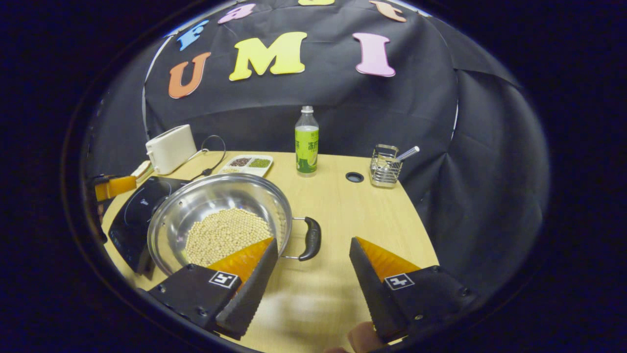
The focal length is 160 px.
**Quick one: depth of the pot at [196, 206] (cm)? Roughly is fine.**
27cm

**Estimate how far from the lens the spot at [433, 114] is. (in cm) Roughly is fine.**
54cm

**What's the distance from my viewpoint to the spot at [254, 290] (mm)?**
72mm

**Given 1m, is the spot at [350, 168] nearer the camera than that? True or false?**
True

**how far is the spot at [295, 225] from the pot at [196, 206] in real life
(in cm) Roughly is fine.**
23cm

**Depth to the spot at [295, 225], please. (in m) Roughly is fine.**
0.30m

